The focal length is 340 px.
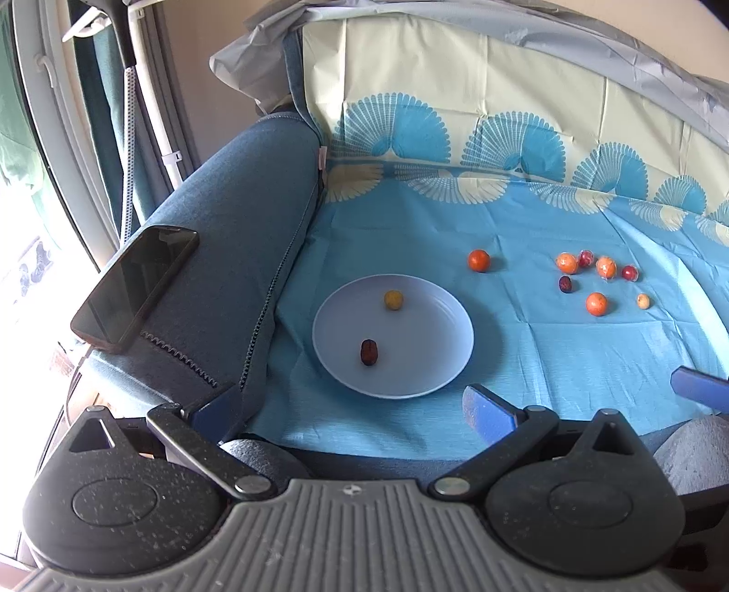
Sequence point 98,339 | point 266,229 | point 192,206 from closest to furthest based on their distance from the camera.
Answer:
point 98,339 < point 192,206 < point 266,229

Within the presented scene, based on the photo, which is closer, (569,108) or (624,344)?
(624,344)

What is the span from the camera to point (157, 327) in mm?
263

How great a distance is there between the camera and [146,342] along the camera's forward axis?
25.0 centimetres

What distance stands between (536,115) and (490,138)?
131 millimetres

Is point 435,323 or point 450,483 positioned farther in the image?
point 435,323

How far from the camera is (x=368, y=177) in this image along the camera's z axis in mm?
736

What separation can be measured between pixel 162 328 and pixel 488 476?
11.23 inches

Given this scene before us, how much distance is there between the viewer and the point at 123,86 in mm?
517

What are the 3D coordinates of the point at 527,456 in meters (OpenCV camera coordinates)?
(0.043, 0.038, 0.071)

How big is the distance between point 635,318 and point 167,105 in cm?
122.9

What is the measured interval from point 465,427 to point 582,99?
30.40 inches

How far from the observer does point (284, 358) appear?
0.406m

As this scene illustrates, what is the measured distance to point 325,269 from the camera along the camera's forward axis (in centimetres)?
53.3

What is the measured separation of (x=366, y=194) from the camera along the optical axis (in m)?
0.700

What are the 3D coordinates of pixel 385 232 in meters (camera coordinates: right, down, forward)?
(0.054, -0.129, 0.597)

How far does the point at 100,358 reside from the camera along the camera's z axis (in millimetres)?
227

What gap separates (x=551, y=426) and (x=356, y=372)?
0.314 metres

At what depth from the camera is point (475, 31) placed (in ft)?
1.680

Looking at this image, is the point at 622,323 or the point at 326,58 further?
the point at 326,58

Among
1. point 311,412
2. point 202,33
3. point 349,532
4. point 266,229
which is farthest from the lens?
point 202,33

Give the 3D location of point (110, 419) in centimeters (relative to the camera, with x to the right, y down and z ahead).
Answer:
(-7.3, 3.5, 7.8)

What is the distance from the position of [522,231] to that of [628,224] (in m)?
0.317
